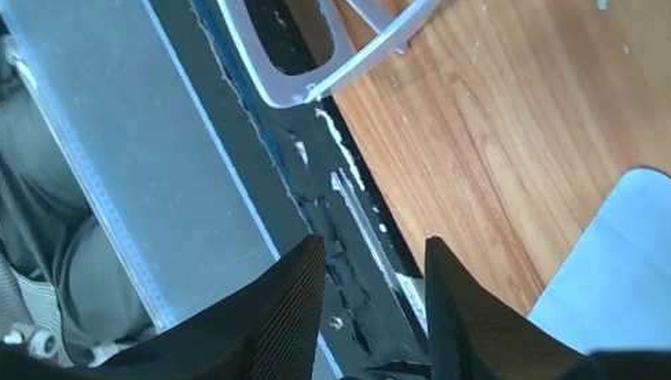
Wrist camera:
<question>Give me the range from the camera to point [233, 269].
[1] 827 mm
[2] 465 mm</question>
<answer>[2]</answer>
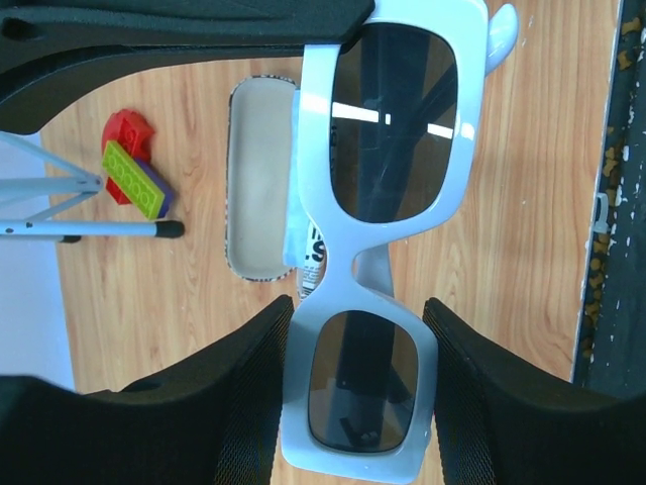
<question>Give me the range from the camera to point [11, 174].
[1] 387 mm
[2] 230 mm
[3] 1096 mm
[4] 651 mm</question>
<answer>[4]</answer>
